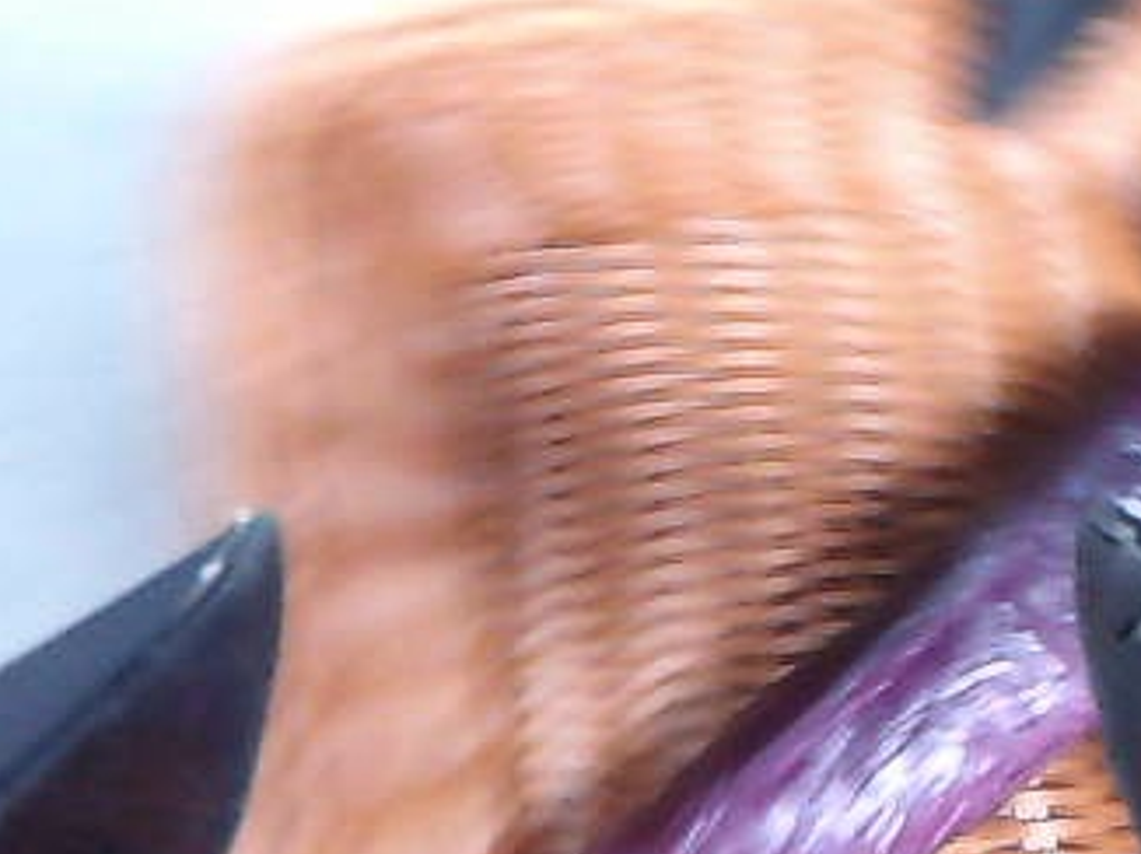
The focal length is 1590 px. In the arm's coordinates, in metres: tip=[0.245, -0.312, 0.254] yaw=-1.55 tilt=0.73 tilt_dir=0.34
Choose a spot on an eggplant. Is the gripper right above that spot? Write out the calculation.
Eggplant: pixel (971, 698)
Spot straight below the gripper: (903, 663)
Gap right in the image ~ 0.010 m
Gap up in the image ~ -0.005 m
Image right, in the arm's axes = (cos(yaw), sin(yaw)) = (cos(-1.55), sin(-1.55)) = (0.021, -1.000)
Image up, in the arm's axes = (-sin(yaw), cos(yaw)) = (1.000, 0.021)
Move = gap right * image right + gap up * image up = 0.010 * (0.021, -1.000) + (-0.005) * (1.000, 0.021) = (-0.005, -0.010) m
New position = tip + move = (0.245, -0.312) + (-0.005, -0.010) = (0.240, -0.322) m
Length of the move = sqrt((-0.005)**2 + (-0.010)**2) = 0.011 m
Lined up (within 0.02 m)? 0.011 < 0.02, so yes
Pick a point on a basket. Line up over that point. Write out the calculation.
Basket: pixel (589, 309)
Spot straight below the gripper: (903, 663)
Gap right in the image ~ -0.054 m
Gap up in the image ~ 0.063 m
Image right, in the arm's axes = (cos(yaw), sin(yaw)) = (cos(-1.55), sin(-1.55)) = (0.021, -1.000)
Image up, in the arm's axes = (-sin(yaw), cos(yaw)) = (1.000, 0.021)
Move = gap right * image right + gap up * image up = -0.054 * (0.021, -1.000) + 0.063 * (1.000, 0.021) = (0.062, 0.055) m
New position = tip + move = (0.245, -0.312) + (0.062, 0.055) = (0.307, -0.257) m
Length of the move = sqrt(0.062**2 + 0.055**2) = 0.083 m
Lined up already (within 0.02 m)? 0.083 >= 0.02, so no
